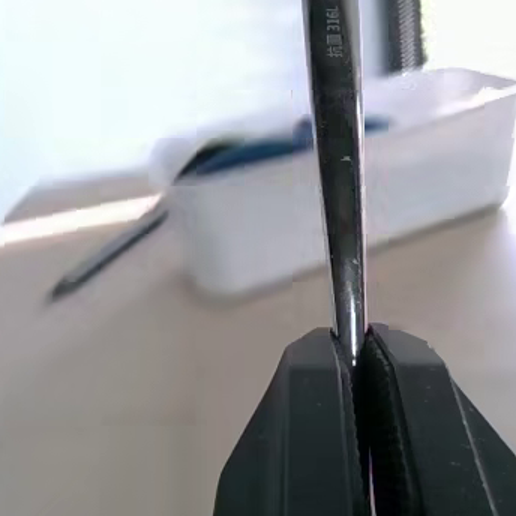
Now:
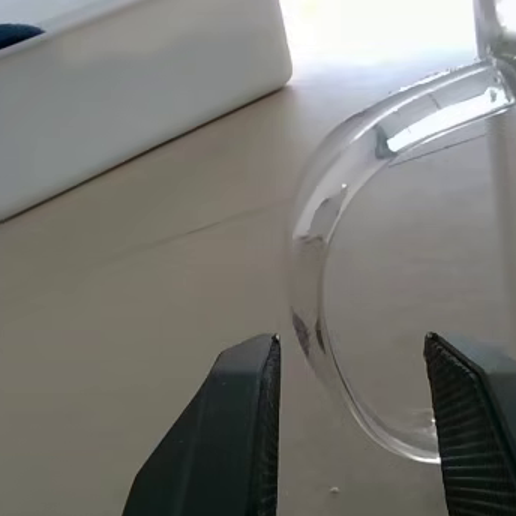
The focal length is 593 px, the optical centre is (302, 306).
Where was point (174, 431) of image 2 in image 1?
on the gripper
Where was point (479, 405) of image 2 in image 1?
on the gripper
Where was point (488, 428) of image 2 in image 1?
on the gripper
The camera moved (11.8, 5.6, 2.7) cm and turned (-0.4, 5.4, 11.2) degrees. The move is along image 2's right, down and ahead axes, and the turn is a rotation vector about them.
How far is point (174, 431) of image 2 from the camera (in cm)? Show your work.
Match in image 1: it moves with the camera, so can't triangulate
Depth ~ 7.3 cm
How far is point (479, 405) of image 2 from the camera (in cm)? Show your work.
Match in image 1: it moves with the camera, so can't triangulate
Depth ~ 7.6 cm
